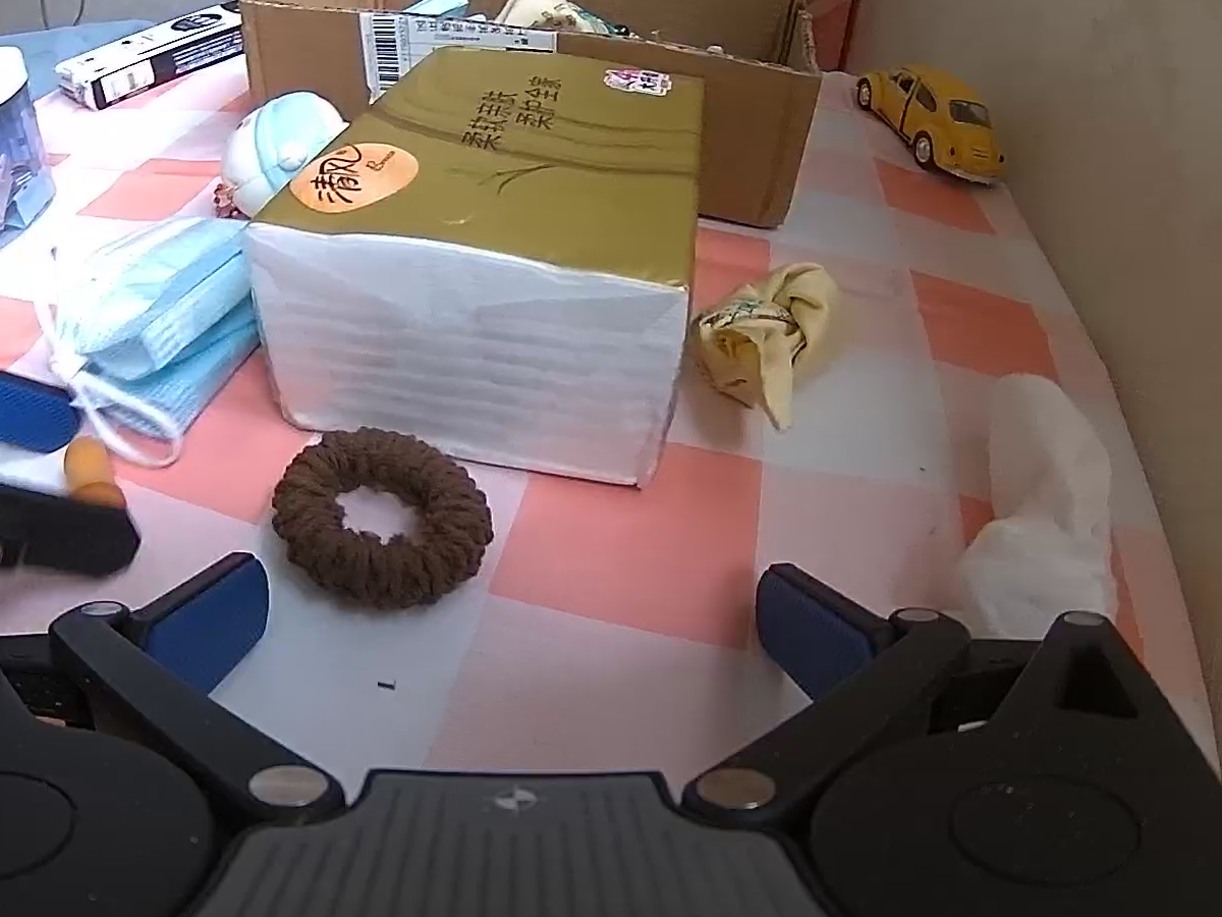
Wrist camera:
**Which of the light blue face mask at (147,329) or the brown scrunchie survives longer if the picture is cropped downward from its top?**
the brown scrunchie

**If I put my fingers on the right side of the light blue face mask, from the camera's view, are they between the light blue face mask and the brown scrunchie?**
yes

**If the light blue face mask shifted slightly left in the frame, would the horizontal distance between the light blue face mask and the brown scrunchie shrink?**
no

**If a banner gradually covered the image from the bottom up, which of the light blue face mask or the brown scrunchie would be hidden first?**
the brown scrunchie

